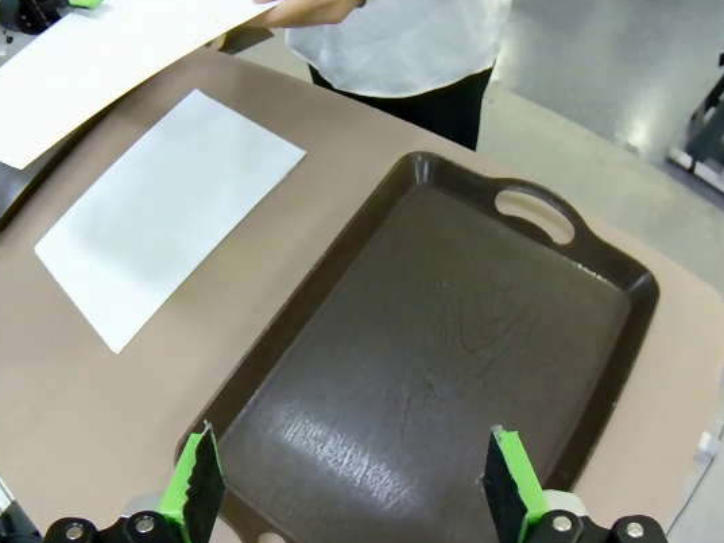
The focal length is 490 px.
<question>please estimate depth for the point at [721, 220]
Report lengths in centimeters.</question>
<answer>149.3 cm</answer>
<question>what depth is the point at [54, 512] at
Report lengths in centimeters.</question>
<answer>37.3 cm</answer>
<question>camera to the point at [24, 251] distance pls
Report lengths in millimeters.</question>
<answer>515 mm</answer>
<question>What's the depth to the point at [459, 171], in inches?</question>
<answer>18.7 in</answer>
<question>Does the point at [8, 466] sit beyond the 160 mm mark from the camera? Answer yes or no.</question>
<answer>Yes</answer>
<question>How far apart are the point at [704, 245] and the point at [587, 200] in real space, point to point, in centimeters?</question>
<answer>48.9 cm</answer>
